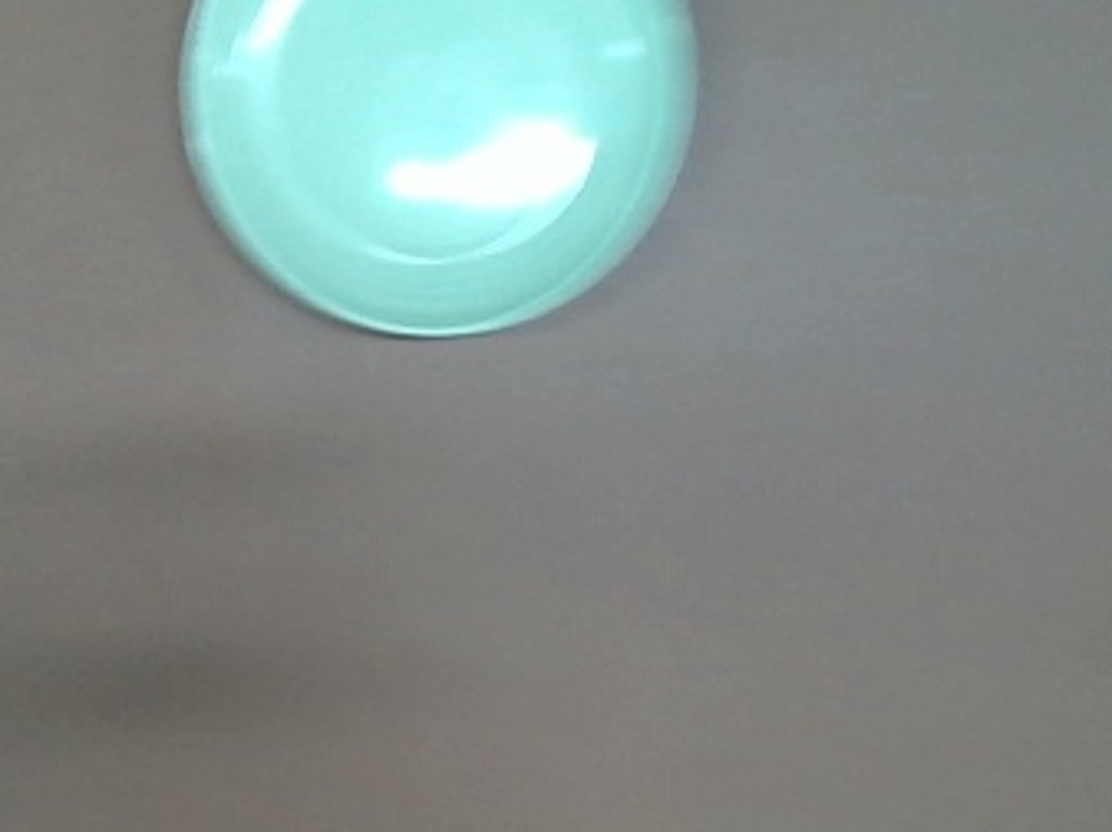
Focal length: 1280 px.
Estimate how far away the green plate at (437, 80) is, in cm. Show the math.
Real size: about 21.0 cm
Edges: (179, 79), (697, 79)
Size in pixels = 697 - 179 = 518 px
Depth = focal length * real size / size in pixels = 1280 * 21.0 / 518 = 51.9 cm
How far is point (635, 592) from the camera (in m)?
0.563
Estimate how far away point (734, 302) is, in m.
0.541
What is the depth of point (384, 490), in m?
0.560
